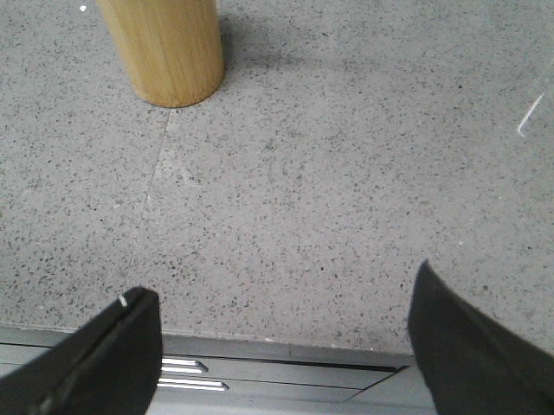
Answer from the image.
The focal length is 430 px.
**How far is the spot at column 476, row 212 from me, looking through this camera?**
299 mm

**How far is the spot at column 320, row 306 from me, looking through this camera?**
268 mm

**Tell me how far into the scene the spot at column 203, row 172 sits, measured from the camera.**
319 mm

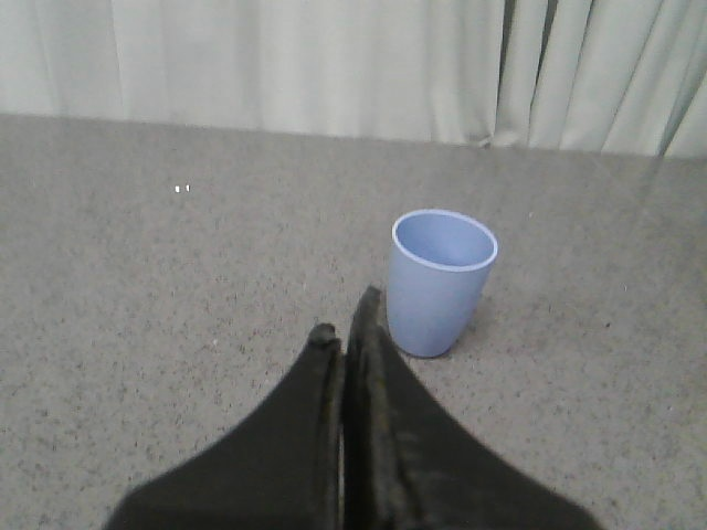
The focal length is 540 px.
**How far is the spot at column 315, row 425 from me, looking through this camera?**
78 mm

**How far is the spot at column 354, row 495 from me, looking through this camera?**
83 mm

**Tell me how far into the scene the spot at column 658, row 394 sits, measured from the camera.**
436 mm

